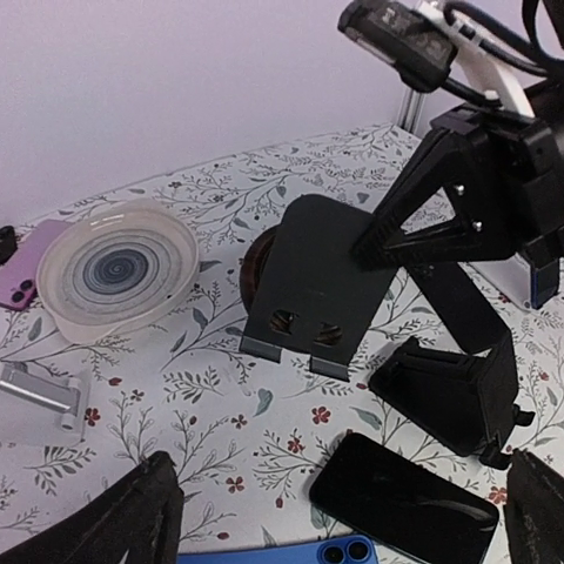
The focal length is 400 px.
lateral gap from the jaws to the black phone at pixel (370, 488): Right 0.8 in
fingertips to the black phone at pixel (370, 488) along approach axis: 4.6 in
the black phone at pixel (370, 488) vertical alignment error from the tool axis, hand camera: Down 6.9 in
